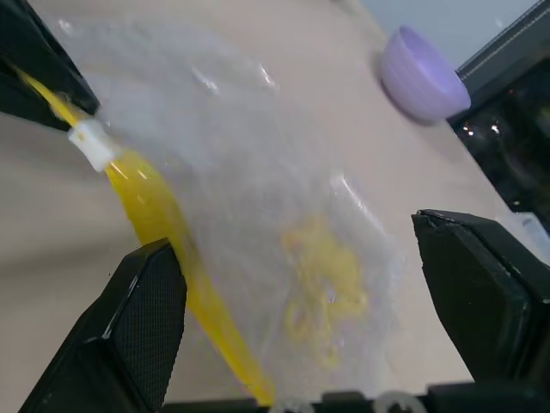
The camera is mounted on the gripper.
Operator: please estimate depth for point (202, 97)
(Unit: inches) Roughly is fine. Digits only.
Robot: 8
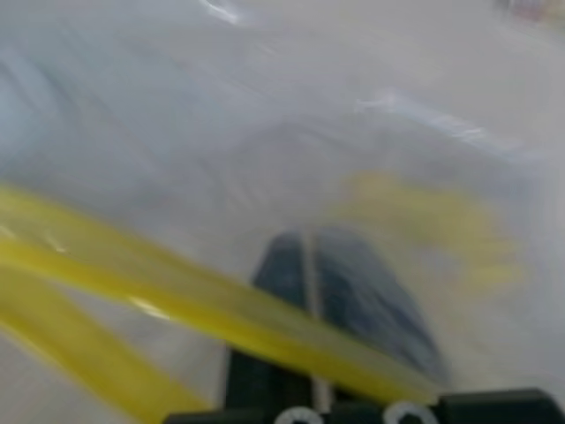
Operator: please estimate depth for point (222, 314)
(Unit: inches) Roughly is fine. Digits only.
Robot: 3
